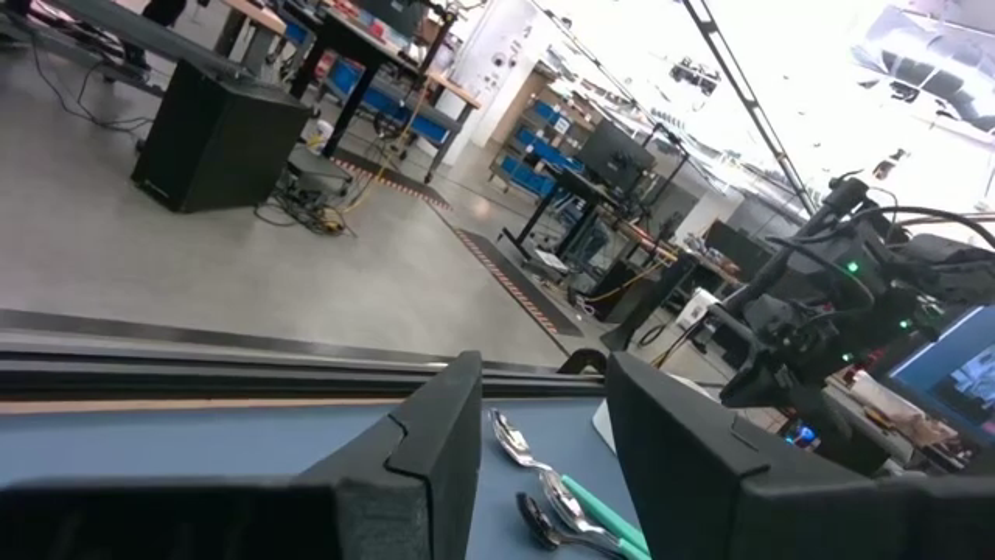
<question>Should the end effector go left or right so it's aligned with the black spoon near 551,537? Use a full sentence.</question>
<answer>Relative to the end effector, the black spoon near 551,537 falls on the right.</answer>
<question>I need to know whether the pale-handled utensil near 568,507 is less than 9 inches from the hand's fingertips. (Y/N)</question>
<answer>N</answer>
<question>up or down in the cam view to aim at the black spoon near 551,537
Use a full sentence.</question>
<answer>To aim directly at the black spoon near 551,537, the end effector must shift, in its own camera frame, down.</answer>
<question>How far in front of the tool tip does the black spoon near 551,537 sit along the approach axis, ignoring sideways offset? Measure in inches. No need to be exact. Use a full sentence.</question>
<answer>The forward offset of the black spoon near 551,537 from the gripper's fingertips along the tool axis is 7 inches.</answer>
